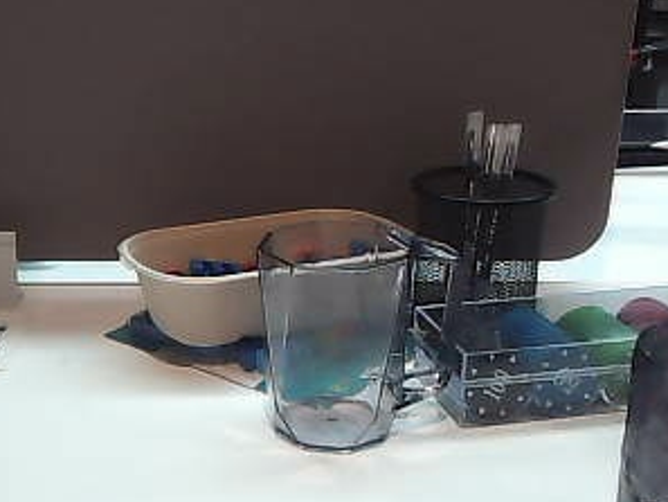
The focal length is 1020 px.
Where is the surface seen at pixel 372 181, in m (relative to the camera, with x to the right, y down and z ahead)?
(0.027, -0.049, 0.721)

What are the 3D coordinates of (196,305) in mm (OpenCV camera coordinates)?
(-80, 31, 589)

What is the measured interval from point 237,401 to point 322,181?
206 millimetres

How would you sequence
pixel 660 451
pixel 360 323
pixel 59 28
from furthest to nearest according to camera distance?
pixel 59 28
pixel 360 323
pixel 660 451

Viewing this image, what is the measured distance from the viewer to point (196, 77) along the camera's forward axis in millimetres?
691

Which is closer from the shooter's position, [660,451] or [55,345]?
[660,451]

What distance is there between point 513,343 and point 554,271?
0.257 metres

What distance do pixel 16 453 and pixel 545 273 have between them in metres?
0.439

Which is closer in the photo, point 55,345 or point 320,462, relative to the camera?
point 320,462

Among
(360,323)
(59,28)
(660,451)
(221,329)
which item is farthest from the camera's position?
(59,28)

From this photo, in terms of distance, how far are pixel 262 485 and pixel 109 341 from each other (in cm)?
20.3

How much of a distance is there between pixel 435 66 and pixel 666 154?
1.752 ft

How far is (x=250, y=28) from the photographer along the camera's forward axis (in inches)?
26.83

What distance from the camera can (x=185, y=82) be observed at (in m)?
0.691

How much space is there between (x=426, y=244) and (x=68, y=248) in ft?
1.030

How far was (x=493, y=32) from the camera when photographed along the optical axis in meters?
0.690

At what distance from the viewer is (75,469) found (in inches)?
19.40

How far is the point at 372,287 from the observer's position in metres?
0.492

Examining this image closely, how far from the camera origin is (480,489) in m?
0.489

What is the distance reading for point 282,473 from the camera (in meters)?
0.495

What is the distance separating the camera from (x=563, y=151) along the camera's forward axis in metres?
0.720

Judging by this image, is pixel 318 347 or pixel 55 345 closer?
pixel 318 347

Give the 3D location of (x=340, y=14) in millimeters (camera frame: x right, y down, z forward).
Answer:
(4, -154, 681)
